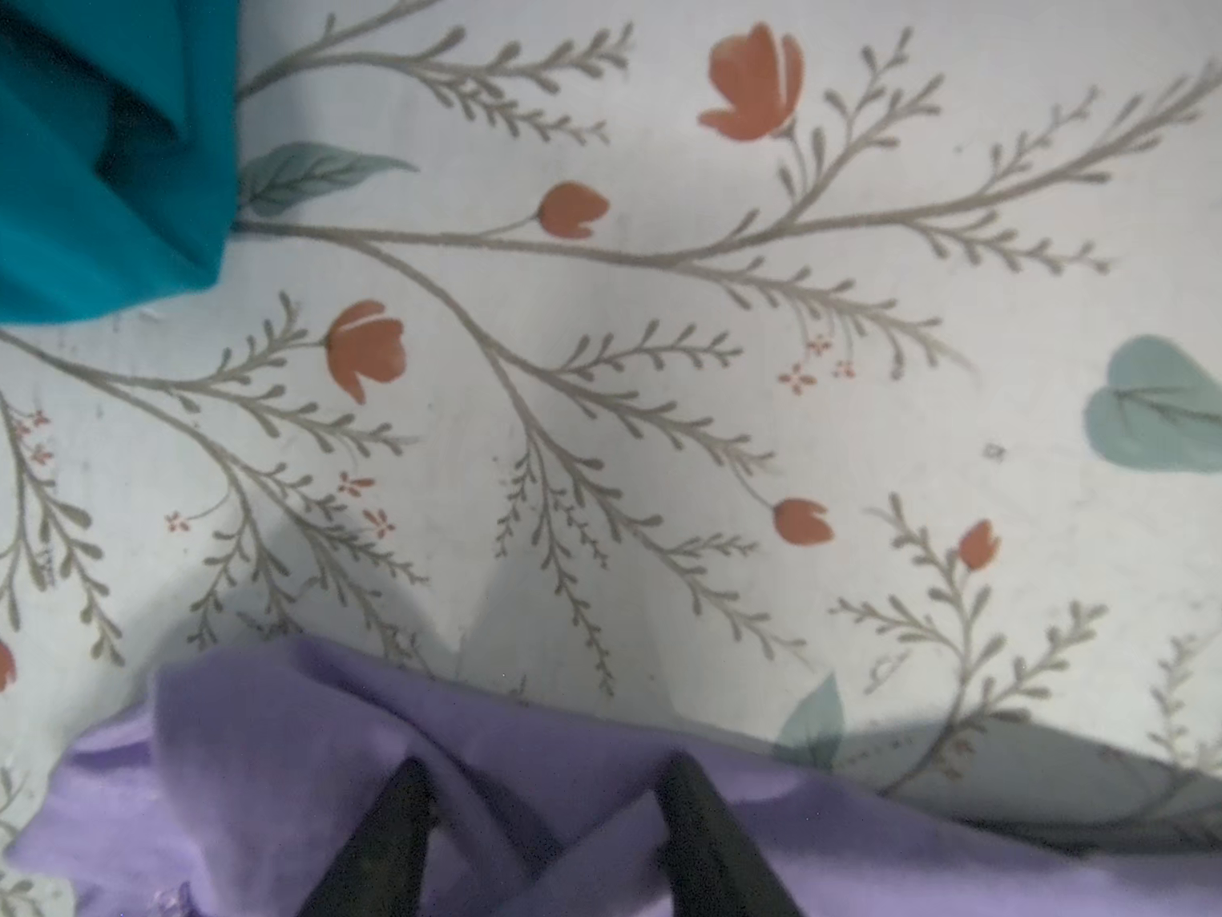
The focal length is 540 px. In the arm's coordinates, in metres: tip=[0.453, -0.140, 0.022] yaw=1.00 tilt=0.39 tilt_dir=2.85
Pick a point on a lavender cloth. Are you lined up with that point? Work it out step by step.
Lavender cloth: pixel (207, 803)
Going straight down, the gripper lands at: (537, 793)
Gap right in the picture ~ -0.056 m
Gap up in the picture ~ 0.000 m
Picture right, in the arm's axes = (cos(yaw), sin(yaw)) = (cos(1.00), sin(1.00)) = (0.540, 0.841)
Picture up, in the arm's axes = (-sin(yaw), cos(yaw)) = (-0.841, 0.540)
Move = gap right * picture right + gap up * picture up = -0.056 * (0.540, 0.841) + 0.000 * (-0.841, 0.540) = (-0.030, -0.047) m
New position = tip + move = (0.453, -0.140) + (-0.030, -0.047) = (0.423, -0.187) m
Length of the move = sqrt((-0.030)**2 + (-0.047)**2) = 0.056 m
Lined up (within 0.02 m)? 0.056 >= 0.02, so no
